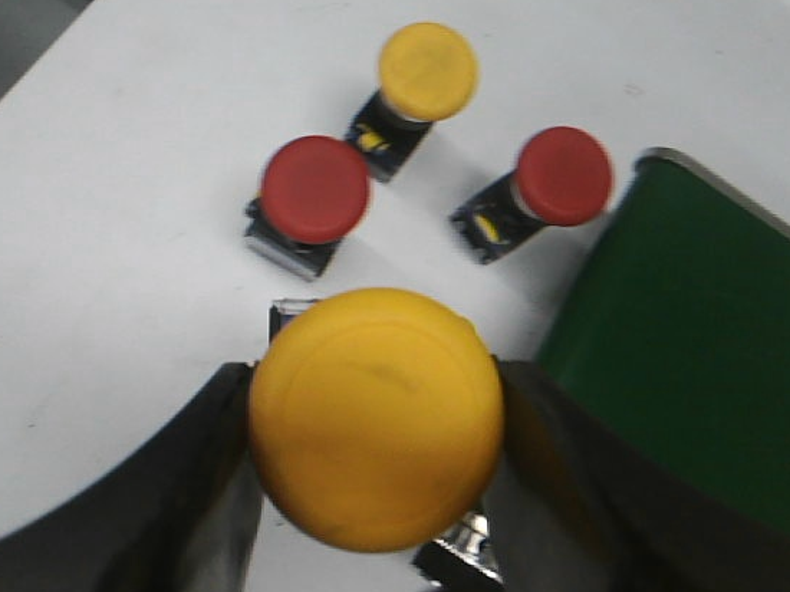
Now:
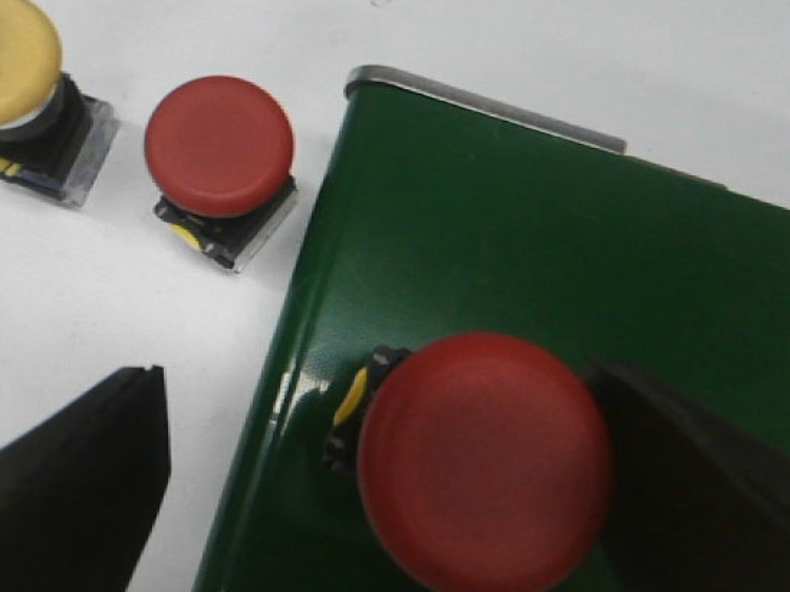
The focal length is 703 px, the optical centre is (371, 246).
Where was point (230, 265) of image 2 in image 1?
[496, 258]
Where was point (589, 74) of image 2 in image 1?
[769, 198]
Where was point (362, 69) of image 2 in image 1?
[657, 149]
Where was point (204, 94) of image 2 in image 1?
[568, 140]
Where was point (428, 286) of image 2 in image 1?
[677, 316]
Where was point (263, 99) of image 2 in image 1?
[601, 155]
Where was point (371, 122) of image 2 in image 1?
[662, 192]
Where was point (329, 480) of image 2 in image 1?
hidden
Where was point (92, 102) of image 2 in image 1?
hidden
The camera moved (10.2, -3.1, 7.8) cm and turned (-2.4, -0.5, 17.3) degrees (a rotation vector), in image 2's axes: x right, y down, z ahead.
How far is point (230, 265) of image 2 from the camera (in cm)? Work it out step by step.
In image 1: (496, 258)
Lens distortion: small
Corrected for the turn = (496, 258) rotated by (2.4, 0.5, -17.3) degrees = (496, 190)
Disparity in x = 496 - 230 = 266 px
Pixels from centre = 496 - 371 = 125 px
Depth = (focal length * move right - pixels from centre * move ahead) / disparity = (703 * 10.2 - 125 * 7.8) / 266 = (7170.6 - 975) / 266 = 6195.6 / 266 = 23.3 cm
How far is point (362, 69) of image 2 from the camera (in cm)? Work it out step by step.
In image 1: (657, 149)
Lens distortion: small
Corrected for the turn = (657, 149) rotated by (2.4, 0.5, -17.3) degrees = (620, 36)
Disparity in x = 620 - 362 = 258 px
Pixels from centre = 620 - 371 = 249 px
Depth = (focal length * move right - pixels from centre * move ahead) / disparity = (703 * 10.2 - 249 * 7.8) / 258 = (7170.6 - 1942.2) / 258 = 5228.4 / 258 = 20.3 cm
